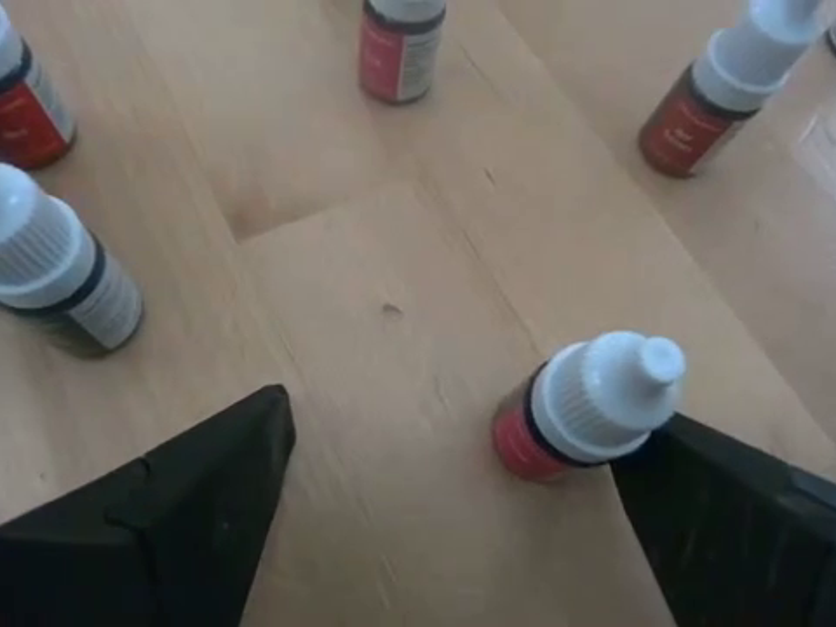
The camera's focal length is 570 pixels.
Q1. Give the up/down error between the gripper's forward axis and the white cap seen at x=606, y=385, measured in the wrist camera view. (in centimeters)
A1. Up 2.2cm.

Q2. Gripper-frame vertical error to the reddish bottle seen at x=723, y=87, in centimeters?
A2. Up 5.8cm.

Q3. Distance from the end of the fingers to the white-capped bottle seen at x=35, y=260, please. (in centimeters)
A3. 7.3cm.

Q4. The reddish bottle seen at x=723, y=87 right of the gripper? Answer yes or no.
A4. Yes.

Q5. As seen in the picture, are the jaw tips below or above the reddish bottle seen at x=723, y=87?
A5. Below.

